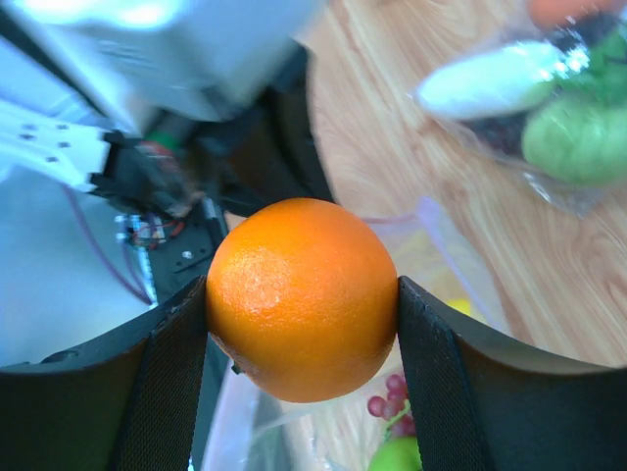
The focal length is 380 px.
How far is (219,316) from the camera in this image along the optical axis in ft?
0.409

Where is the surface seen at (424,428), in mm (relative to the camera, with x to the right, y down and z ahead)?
(34, 58, 111)

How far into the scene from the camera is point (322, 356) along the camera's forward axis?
11.7cm

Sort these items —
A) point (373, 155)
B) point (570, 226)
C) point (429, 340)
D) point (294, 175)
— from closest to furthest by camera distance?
point (429, 340) → point (294, 175) → point (570, 226) → point (373, 155)

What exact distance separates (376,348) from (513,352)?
0.054m

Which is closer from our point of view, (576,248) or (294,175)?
(294,175)

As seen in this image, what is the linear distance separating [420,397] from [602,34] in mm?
320

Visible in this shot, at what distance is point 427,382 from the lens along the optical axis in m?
0.109

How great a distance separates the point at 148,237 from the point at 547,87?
0.500m

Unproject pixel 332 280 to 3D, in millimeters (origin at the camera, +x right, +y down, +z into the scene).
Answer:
(7, 14, 119)

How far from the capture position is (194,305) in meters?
0.120

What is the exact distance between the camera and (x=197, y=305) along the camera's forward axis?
12.2cm

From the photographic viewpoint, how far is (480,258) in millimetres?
393

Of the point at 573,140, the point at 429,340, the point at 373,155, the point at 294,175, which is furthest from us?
the point at 373,155

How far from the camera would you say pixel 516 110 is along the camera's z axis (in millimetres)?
330

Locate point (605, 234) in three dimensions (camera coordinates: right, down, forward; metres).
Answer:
(0.284, 0.000, 0.359)

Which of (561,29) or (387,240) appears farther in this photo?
(387,240)

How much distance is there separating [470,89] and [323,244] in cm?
28.7

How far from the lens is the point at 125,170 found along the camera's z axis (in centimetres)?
41.0

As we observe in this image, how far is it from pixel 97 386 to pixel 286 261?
0.066 meters

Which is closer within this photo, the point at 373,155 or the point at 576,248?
the point at 576,248

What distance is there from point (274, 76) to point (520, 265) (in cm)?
34.9

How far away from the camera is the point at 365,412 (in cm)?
39.7
